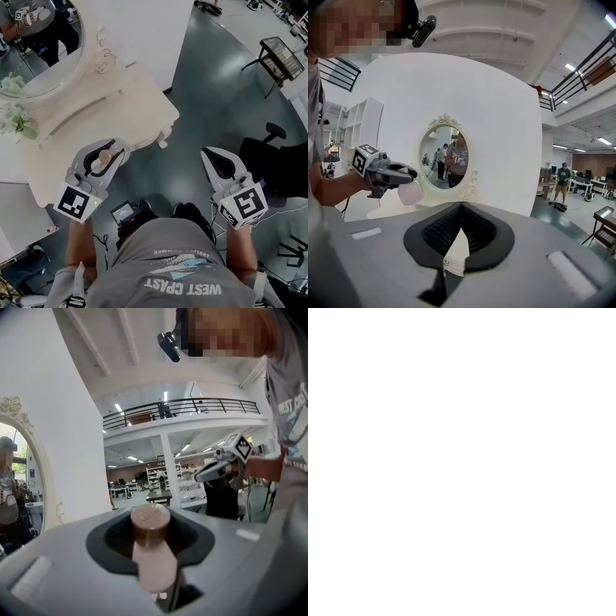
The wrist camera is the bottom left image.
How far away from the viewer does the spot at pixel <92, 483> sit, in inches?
27.1 inches.
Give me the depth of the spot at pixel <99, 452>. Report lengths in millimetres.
877 millimetres.
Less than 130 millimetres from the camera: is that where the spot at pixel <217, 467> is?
No.
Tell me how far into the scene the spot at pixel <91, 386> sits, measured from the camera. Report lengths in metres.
2.726 metres.
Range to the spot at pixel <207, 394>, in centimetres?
302.7 centimetres.
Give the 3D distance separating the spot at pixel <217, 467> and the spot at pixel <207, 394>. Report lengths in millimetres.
4443 millimetres.
